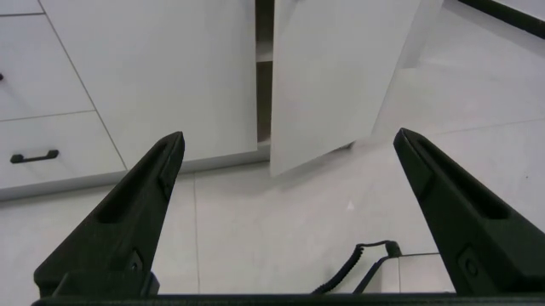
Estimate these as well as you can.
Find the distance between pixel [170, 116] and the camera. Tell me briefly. The estimated depth of pixel [170, 116] from the camera is 711 mm.
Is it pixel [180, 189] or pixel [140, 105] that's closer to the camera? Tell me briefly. Comparing pixel [180, 189] and pixel [140, 105], the smaller distance from the camera belongs to pixel [140, 105].
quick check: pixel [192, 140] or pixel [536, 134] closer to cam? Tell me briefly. Between pixel [192, 140] and pixel [536, 134], the one that comes first in depth is pixel [192, 140].
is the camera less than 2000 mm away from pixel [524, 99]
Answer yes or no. yes
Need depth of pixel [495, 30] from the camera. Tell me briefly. Pixel [495, 30] has a depth from the camera of 1756 mm.
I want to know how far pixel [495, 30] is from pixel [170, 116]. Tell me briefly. The vector from pixel [495, 30] to pixel [170, 116] has a length of 2113 mm.
